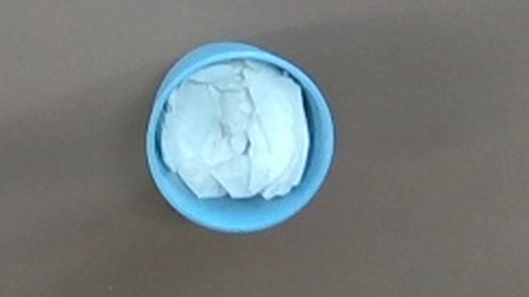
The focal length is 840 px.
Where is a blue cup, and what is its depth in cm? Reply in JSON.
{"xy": [220, 214], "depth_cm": 36.9}
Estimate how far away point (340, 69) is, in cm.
45.3
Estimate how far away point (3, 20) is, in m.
0.440
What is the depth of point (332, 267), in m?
0.473
